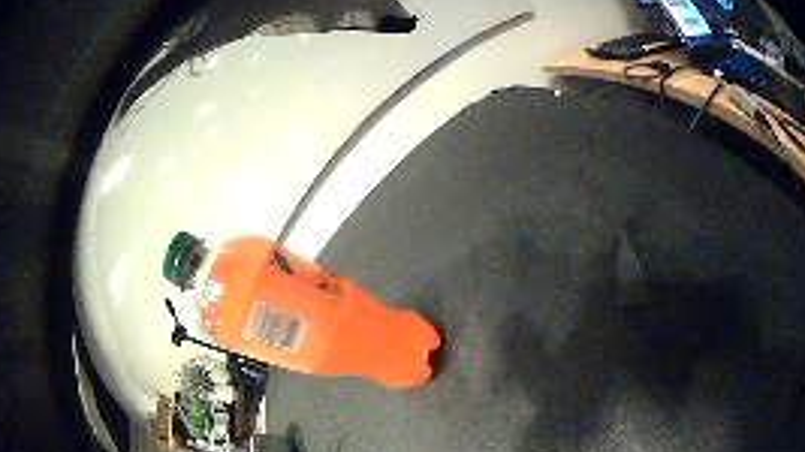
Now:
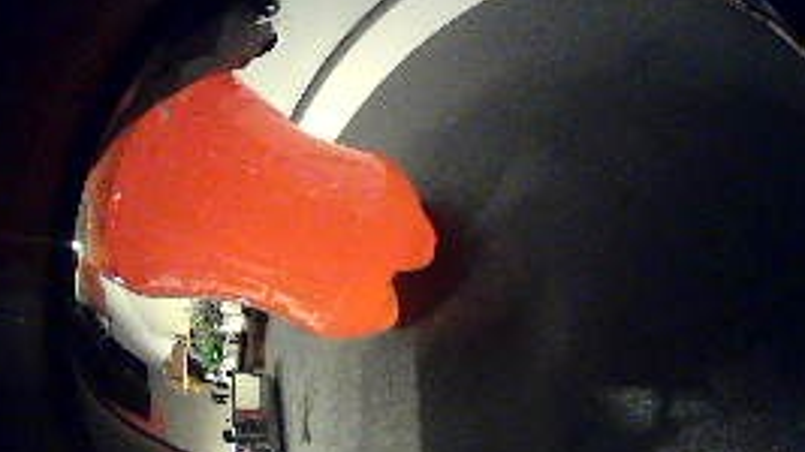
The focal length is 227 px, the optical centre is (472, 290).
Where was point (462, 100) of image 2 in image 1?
[422, 271]
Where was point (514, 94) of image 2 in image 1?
[444, 278]
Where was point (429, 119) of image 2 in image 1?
[406, 276]
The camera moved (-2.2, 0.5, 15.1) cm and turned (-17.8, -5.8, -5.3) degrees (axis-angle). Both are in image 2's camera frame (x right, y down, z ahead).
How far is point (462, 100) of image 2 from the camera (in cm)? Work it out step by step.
In image 1: (422, 271)
Lens distortion: too large to triangulate
Depth ≈ 11.8 cm
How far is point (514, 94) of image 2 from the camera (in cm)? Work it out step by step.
In image 1: (444, 278)
Lens distortion: too large to triangulate
Depth ≈ 9.0 cm
